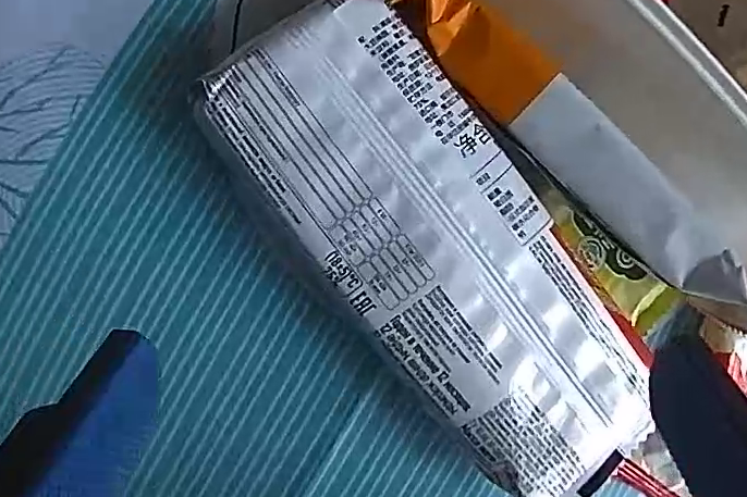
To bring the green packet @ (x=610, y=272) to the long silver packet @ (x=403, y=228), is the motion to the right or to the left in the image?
left
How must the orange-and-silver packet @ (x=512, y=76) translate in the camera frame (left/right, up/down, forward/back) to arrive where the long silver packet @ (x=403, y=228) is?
left by 3 cm; down by 4 cm; back by 0 cm
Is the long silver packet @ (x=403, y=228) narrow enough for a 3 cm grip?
no
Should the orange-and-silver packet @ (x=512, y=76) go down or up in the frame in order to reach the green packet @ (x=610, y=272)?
down
